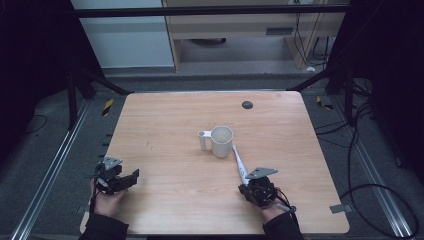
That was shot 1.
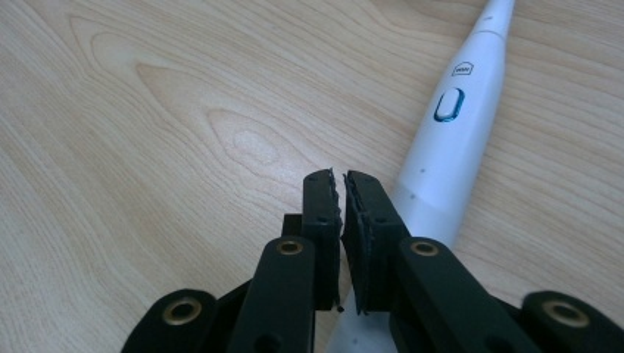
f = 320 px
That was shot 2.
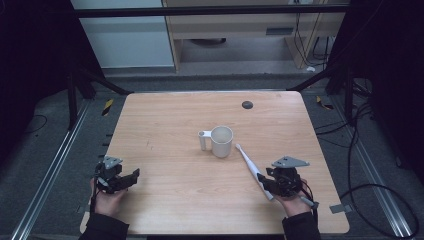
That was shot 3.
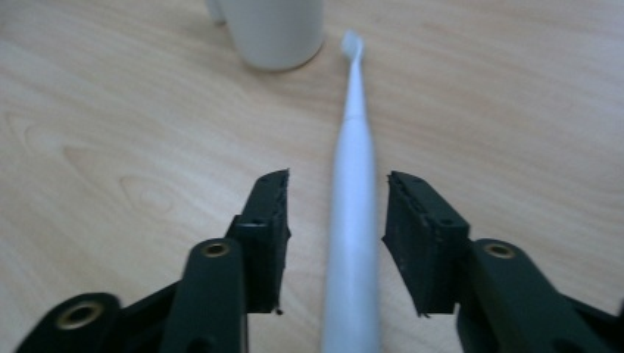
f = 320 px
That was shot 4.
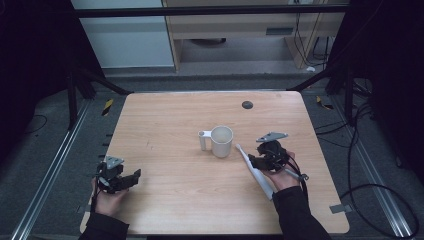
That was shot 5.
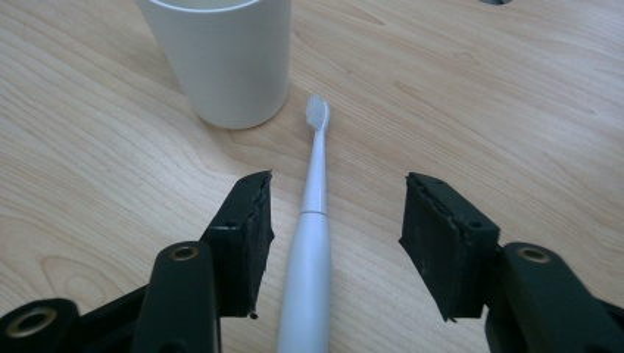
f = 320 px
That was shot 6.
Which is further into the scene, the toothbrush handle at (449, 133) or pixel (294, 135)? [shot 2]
pixel (294, 135)

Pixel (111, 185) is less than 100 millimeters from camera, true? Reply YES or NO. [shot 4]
NO

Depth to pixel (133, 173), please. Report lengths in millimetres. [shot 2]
145

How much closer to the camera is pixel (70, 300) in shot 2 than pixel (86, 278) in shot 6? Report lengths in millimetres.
50

